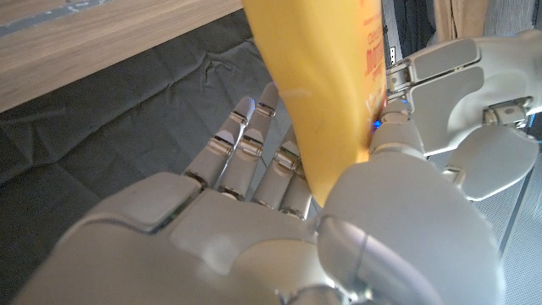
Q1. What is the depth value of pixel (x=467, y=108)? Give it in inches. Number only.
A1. 6.4

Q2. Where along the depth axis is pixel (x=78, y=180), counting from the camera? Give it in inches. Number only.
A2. 16.2

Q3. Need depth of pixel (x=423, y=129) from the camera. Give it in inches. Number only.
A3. 7.0

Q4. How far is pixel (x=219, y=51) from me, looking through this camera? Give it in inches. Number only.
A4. 20.0

